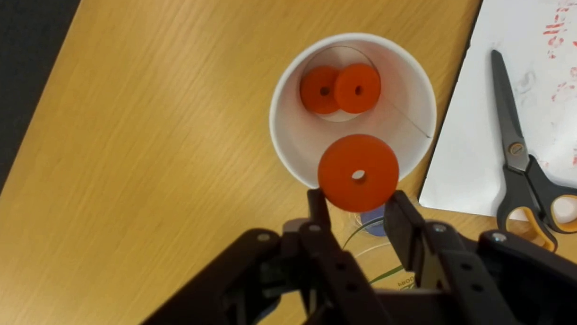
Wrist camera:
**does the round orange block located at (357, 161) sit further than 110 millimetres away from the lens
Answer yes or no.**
yes

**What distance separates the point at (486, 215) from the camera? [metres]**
about 0.32 metres

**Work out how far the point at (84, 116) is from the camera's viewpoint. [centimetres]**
about 31 centimetres

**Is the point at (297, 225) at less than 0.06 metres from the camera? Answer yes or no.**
no

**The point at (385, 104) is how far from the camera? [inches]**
about 10 inches

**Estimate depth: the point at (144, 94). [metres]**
about 0.30 metres

